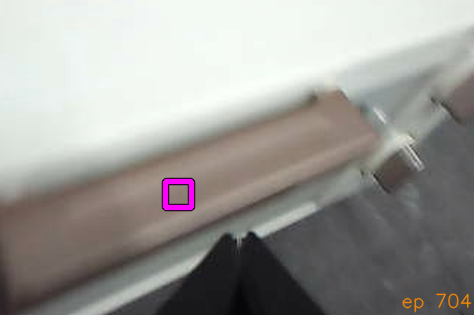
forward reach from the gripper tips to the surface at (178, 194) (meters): 0.07
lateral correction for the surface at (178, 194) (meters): 0.02 left
